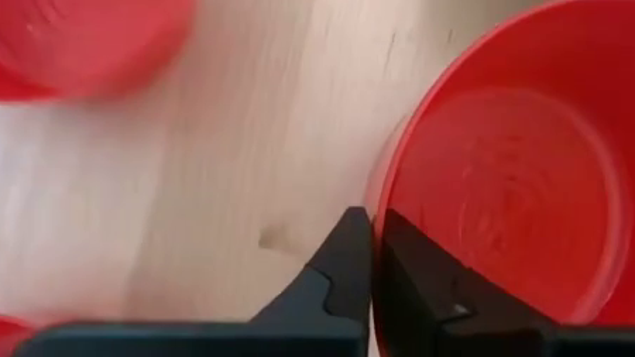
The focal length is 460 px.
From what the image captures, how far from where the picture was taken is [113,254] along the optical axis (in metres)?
0.194

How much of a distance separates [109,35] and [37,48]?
0.099 feet

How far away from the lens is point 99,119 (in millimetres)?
197

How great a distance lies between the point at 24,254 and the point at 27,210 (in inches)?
0.72

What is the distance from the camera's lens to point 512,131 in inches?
5.60

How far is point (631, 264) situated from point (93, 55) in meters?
0.220

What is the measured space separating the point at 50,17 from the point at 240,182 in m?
0.109

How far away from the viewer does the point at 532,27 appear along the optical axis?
114 millimetres

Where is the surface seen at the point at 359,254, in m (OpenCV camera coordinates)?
(0.007, 0.013, 0.081)

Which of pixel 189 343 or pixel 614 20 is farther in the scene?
pixel 614 20

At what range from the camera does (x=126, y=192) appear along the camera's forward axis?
19.5 centimetres

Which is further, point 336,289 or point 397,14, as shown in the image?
point 397,14

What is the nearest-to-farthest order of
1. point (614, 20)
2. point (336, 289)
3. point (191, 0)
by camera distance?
1. point (336, 289)
2. point (614, 20)
3. point (191, 0)

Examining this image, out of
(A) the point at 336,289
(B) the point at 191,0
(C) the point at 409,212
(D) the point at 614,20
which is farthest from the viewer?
(B) the point at 191,0

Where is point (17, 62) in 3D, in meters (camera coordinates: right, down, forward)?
(-0.125, -0.048, 0.191)

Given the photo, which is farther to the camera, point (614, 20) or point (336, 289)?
point (614, 20)

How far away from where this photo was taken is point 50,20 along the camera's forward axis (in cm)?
19.6

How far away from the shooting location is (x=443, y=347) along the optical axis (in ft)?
0.193

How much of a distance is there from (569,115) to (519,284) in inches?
2.21

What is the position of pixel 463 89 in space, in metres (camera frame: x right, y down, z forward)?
(0.044, -0.027, 0.137)

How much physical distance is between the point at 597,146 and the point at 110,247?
188 millimetres

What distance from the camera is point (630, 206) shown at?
0.149 meters

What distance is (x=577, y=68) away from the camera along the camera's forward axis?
0.426 ft
